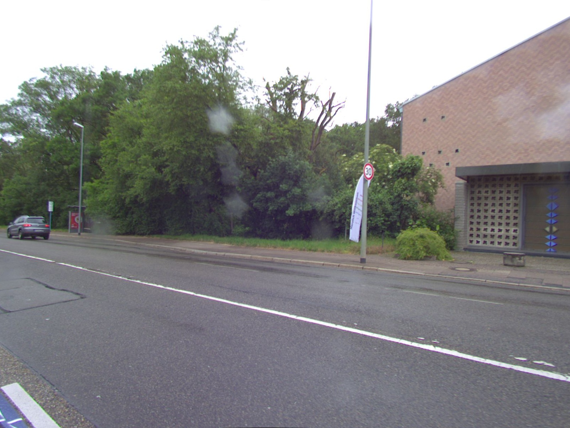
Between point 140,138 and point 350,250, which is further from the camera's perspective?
point 140,138

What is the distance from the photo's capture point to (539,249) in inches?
661

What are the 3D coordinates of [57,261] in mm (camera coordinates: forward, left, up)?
(12132, 8017, -1619)

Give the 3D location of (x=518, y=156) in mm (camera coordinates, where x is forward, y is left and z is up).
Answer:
(20302, -12849, 3103)

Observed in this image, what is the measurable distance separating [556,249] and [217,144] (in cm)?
1722

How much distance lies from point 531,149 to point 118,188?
1156 inches

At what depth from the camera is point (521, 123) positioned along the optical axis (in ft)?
66.4

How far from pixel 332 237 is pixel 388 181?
4434 millimetres

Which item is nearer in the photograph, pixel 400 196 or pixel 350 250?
pixel 350 250

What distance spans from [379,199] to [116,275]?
13.1 m

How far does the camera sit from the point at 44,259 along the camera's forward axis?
40.9 ft

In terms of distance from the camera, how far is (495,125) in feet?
68.8

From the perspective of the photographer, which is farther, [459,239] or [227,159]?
[227,159]

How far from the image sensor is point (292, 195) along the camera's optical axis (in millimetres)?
19715

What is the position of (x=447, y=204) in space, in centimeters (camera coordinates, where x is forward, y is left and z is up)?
(2231, -992, 59)

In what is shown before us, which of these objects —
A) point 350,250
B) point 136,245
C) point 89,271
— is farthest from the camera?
point 136,245

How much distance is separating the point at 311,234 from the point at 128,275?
569 inches

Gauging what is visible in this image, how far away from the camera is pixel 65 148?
39.4 meters

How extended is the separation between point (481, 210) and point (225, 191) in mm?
14360

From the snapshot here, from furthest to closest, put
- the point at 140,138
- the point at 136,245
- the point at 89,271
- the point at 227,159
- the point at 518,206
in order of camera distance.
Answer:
the point at 140,138 → the point at 136,245 → the point at 227,159 → the point at 518,206 → the point at 89,271

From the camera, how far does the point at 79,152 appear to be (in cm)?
3961

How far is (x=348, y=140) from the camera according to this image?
59.3 m

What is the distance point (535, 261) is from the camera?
47.2ft
